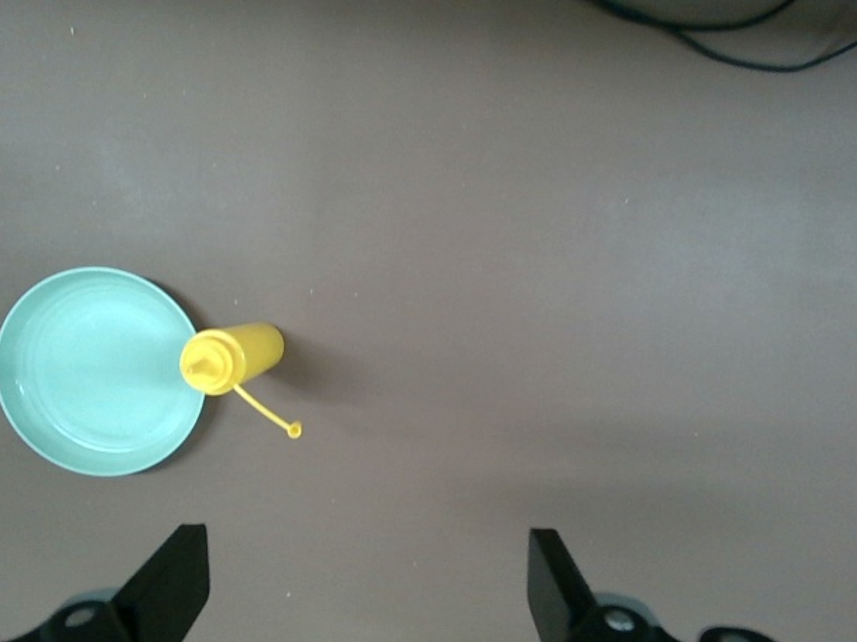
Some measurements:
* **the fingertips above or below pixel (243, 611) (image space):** above
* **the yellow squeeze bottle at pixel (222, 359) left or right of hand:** left
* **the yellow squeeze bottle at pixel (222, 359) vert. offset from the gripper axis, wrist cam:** 2.1 centimetres up
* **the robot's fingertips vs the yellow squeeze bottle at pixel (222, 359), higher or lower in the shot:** lower
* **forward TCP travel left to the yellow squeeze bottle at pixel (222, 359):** 22.8 centimetres
